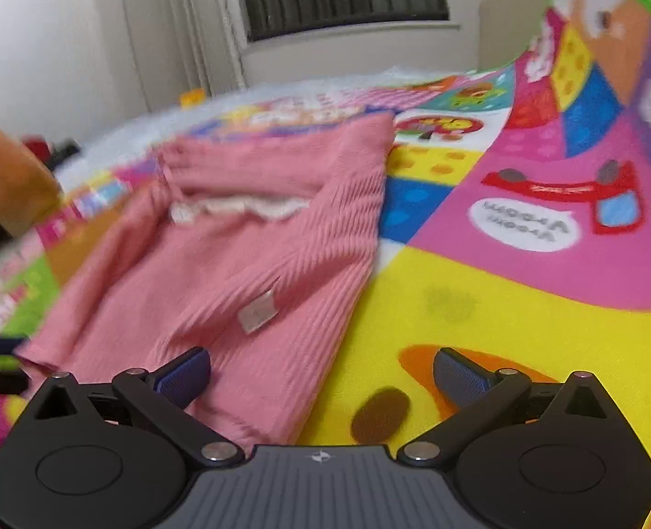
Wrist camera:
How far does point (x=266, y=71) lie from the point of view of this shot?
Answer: about 208.3 centimetres
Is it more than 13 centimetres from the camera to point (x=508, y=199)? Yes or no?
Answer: yes
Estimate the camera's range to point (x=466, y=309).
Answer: about 17.0 centimetres
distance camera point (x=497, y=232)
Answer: about 21.8 centimetres
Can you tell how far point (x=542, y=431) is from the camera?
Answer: about 5.2 centimetres
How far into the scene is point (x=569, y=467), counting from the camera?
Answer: about 4.0 centimetres
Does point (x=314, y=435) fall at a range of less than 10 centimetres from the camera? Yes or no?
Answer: no
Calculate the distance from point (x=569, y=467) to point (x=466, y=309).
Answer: about 13.4 centimetres
